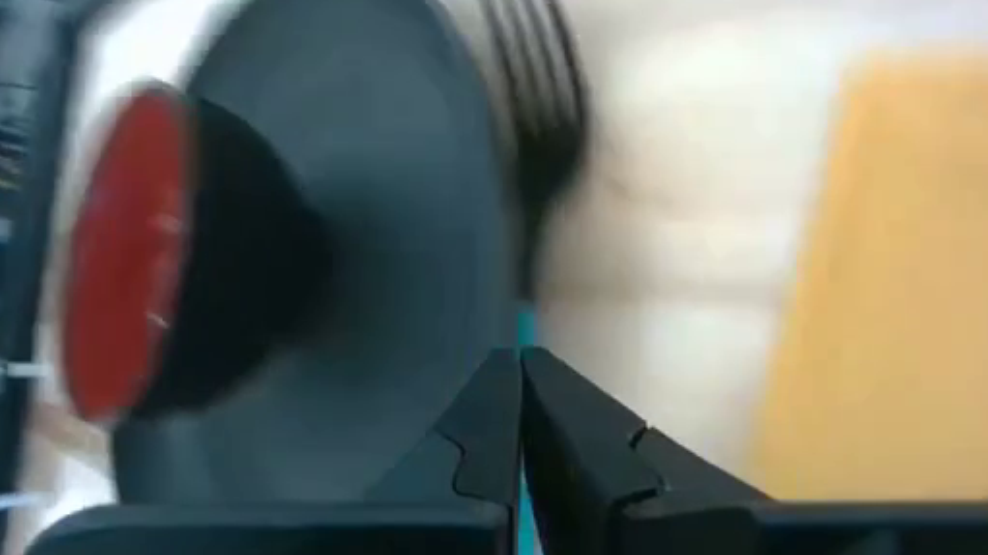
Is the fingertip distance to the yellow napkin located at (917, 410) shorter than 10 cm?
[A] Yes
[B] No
A
